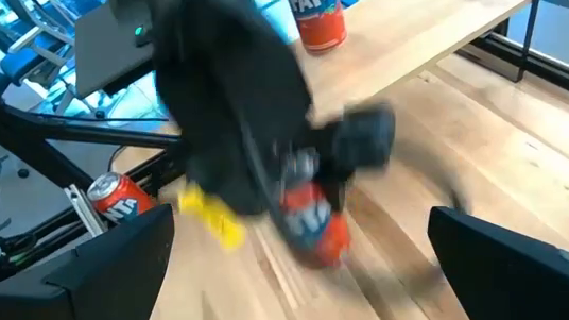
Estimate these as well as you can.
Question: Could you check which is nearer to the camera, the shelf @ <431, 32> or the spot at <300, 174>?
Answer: spot at <300, 174>

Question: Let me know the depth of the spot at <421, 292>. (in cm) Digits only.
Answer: 40.1

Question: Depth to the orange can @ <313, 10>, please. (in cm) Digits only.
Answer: 44.2

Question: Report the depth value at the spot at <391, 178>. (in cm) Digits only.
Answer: 51.0

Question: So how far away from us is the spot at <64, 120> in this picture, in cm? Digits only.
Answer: 53.1

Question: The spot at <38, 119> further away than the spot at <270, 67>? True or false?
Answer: true

